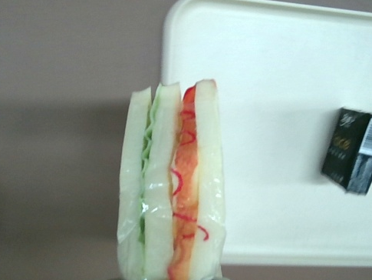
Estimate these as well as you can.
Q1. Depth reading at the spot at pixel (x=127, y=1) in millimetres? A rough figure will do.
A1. 279

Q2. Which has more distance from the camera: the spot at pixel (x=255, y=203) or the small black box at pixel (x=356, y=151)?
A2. spot at pixel (x=255, y=203)

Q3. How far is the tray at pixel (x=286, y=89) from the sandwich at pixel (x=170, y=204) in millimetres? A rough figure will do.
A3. 212

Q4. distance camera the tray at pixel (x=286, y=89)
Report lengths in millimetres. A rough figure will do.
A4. 294

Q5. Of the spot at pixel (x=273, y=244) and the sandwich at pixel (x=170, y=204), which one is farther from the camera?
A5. spot at pixel (x=273, y=244)

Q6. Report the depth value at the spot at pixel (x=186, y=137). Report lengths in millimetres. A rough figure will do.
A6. 149

